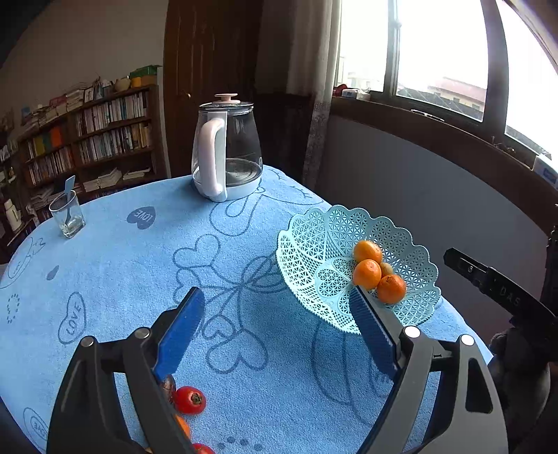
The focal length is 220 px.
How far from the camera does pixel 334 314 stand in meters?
0.230

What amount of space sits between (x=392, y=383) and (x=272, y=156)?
1.382 m

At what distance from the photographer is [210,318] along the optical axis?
21.8 centimetres

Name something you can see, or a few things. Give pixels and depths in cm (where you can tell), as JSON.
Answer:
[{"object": "glossy red tomato-like fruit", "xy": [190, 400], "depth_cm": 12.6}, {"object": "small clear drinking glass", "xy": [67, 218]}]

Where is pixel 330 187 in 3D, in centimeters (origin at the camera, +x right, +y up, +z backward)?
(30.8, 24.8, -119.6)

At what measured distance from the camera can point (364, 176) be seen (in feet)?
3.008

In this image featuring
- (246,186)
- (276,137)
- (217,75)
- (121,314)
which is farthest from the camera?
(217,75)

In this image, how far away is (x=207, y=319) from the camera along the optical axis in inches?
8.53

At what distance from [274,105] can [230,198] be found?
3.430ft

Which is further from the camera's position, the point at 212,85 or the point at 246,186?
the point at 212,85

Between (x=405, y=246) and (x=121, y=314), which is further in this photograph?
(x=405, y=246)

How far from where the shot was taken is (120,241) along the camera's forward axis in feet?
0.970

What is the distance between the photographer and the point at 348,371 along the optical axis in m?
0.175

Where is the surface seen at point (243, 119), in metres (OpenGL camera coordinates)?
(-0.063, 0.209, -0.365)

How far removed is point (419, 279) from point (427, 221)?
531 millimetres

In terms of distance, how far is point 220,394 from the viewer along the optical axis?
0.152 meters

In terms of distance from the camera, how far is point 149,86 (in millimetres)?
1151

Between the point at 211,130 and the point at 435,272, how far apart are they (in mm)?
378
